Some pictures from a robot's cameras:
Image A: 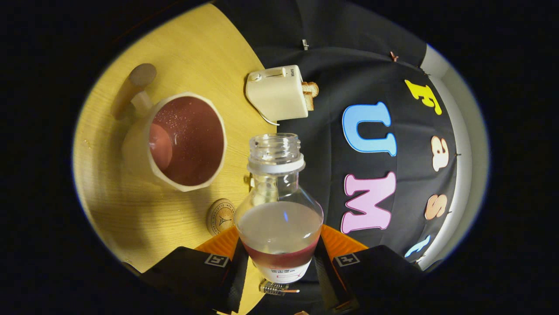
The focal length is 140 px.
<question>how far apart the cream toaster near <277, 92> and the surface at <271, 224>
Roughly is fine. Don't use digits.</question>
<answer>thirty-six centimetres</answer>
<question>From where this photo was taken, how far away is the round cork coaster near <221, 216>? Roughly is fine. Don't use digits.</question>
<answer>twenty-two centimetres</answer>
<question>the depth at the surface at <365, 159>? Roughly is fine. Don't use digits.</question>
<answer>sixty-one centimetres</answer>
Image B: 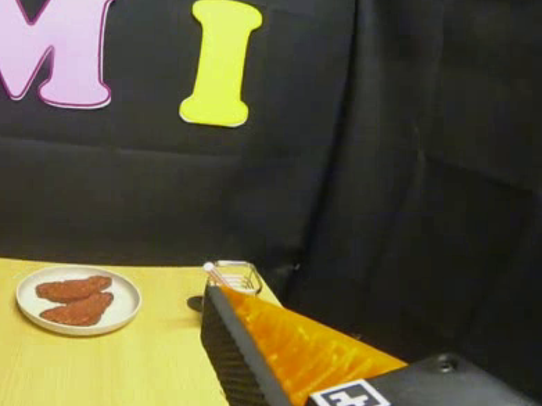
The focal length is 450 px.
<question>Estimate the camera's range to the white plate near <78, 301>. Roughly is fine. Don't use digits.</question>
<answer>sixty-five centimetres</answer>
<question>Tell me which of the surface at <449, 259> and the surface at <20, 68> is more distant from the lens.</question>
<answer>the surface at <449, 259></answer>
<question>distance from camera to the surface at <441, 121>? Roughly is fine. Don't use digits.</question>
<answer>ninety-one centimetres</answer>
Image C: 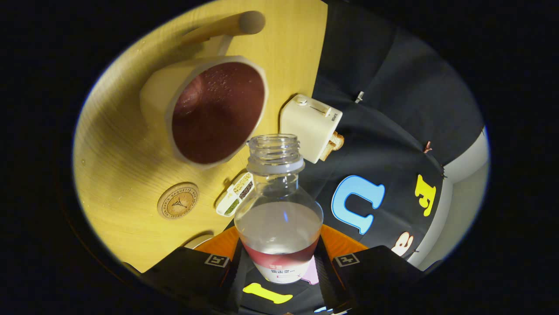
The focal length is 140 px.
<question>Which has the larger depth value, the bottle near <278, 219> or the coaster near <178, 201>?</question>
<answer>the coaster</answer>
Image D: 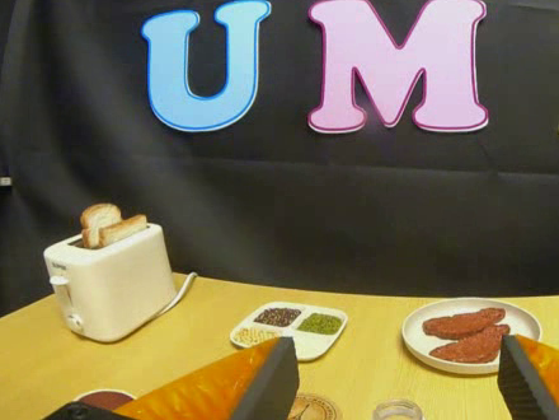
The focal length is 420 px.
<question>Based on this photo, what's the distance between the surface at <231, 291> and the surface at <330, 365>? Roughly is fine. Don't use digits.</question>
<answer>thirty-three centimetres</answer>
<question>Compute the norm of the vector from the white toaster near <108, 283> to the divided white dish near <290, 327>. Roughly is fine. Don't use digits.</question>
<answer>twenty-eight centimetres</answer>
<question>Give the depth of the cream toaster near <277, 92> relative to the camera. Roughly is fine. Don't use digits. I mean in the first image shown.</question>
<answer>thirty-three centimetres</answer>
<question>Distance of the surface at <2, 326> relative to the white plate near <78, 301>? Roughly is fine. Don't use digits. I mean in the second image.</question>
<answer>thirteen centimetres</answer>
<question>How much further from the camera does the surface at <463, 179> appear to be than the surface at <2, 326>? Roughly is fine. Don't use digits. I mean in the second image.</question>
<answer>thirty-three centimetres</answer>
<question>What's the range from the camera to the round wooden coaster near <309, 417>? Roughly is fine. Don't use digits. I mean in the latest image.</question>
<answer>thirty-nine centimetres</answer>
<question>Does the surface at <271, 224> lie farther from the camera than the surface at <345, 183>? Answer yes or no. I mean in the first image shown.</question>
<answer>no</answer>
